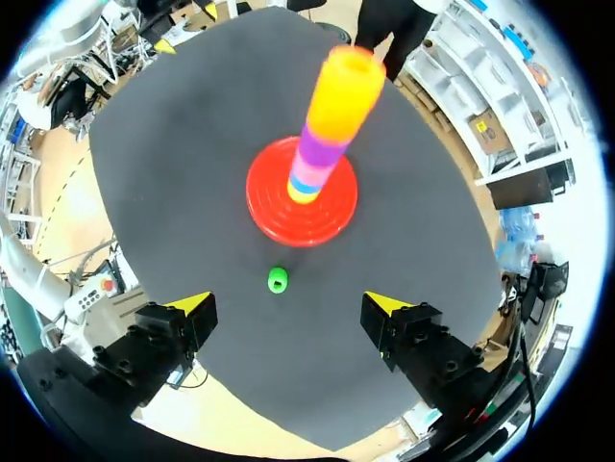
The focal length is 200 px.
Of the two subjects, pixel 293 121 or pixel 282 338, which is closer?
pixel 282 338

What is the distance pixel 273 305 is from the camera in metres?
0.301

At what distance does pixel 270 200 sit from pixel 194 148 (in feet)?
0.578

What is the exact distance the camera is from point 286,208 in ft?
0.945

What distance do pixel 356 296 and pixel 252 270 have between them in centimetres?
17.2

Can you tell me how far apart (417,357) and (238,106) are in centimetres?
40.7

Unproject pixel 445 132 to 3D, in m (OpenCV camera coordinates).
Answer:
(1.153, -0.713, 1.131)

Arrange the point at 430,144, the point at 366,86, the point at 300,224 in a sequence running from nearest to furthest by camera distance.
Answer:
the point at 366,86, the point at 300,224, the point at 430,144

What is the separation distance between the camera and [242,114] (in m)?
0.320

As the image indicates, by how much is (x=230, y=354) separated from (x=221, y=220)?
0.234 meters

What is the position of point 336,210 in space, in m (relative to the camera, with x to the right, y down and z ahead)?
(0.060, -0.021, 0.293)

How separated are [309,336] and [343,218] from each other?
0.650 feet

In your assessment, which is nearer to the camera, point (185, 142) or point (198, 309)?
point (198, 309)

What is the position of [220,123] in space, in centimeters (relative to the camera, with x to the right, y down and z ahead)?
(-13.5, -18.2, 31.6)

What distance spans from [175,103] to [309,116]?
15.03 inches

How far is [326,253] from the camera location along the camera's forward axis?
311mm

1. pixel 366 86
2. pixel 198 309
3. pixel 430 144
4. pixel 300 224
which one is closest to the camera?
pixel 366 86

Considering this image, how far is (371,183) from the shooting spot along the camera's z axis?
1.062 feet

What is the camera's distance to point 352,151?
0.326 m

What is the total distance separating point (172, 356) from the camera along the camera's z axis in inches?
2.17

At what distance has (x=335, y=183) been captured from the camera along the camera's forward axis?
29.6 centimetres

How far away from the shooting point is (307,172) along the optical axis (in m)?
0.171

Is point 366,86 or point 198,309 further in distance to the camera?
point 198,309
